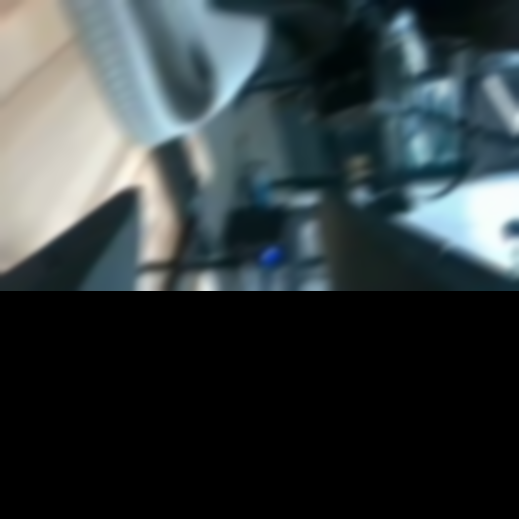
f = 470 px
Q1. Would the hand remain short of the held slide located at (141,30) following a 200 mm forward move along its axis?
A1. No

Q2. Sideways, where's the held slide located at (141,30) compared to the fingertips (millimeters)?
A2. Left 32 mm

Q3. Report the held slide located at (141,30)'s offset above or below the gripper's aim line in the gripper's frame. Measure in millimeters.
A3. Up 27 mm

